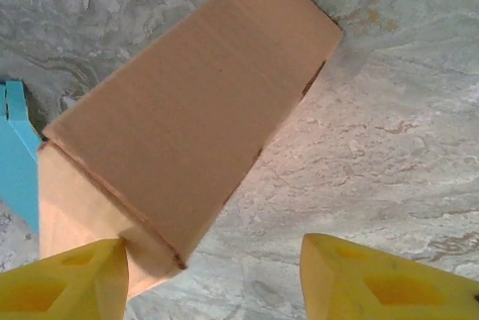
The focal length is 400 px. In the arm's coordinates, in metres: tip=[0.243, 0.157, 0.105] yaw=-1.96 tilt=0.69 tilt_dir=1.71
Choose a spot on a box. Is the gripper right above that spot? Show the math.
Box: at (142, 164)
Where the gripper would land: (354, 59)
Offset right in the image: about -0.020 m
Offset up in the image: about 0.020 m (as if seen from straight overhead; perspective puts the point's pixel below the landing spot)
Image right, in the arm's axes = (cos(yaw), sin(yaw)) = (cos(-1.96), sin(-1.96)) = (-0.379, -0.925)
Image up, in the arm's axes = (-sin(yaw), cos(yaw)) = (0.925, -0.379)
Move = offset right * image right + offset up * image up = -0.020 * (-0.379, -0.925) + 0.020 * (0.925, -0.379) = (0.026, 0.011) m
New position = tip + move = (0.243, 0.157) + (0.026, 0.011) = (0.269, 0.168) m
Length of the move = sqrt(0.026^2 + 0.011^2) = 0.028 m
Lined up (within 0.02 m)? 0.028 >= 0.02, so no
